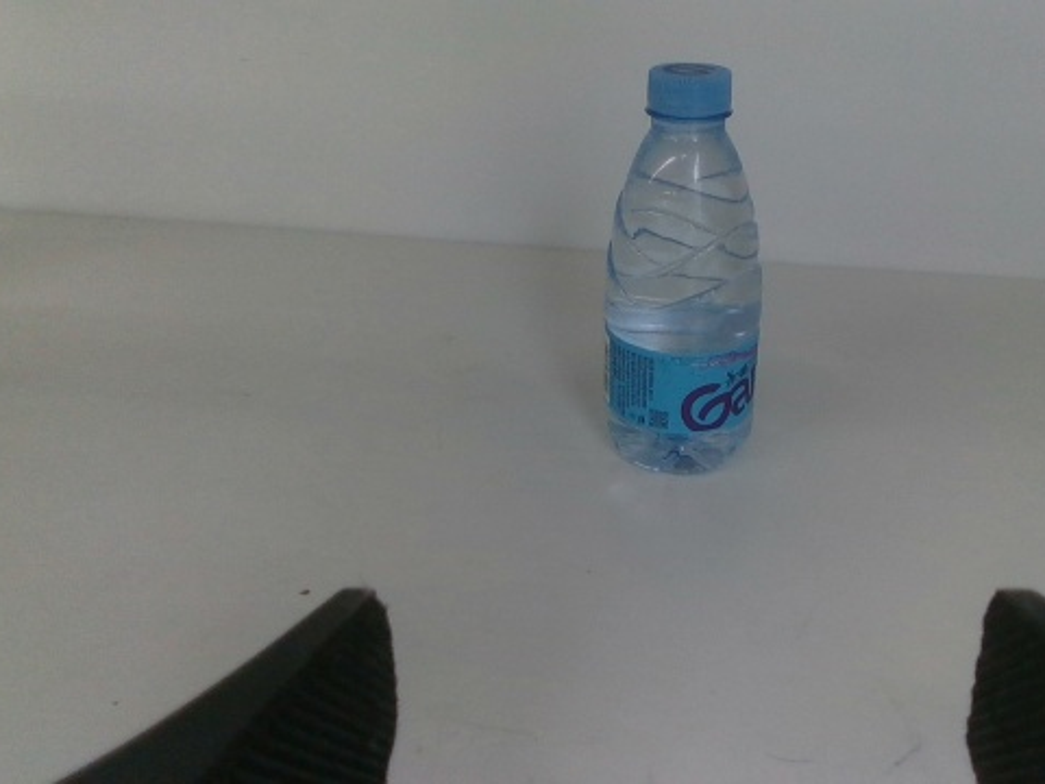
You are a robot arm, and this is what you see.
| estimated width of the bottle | 61 mm |
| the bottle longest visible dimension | 166 mm |
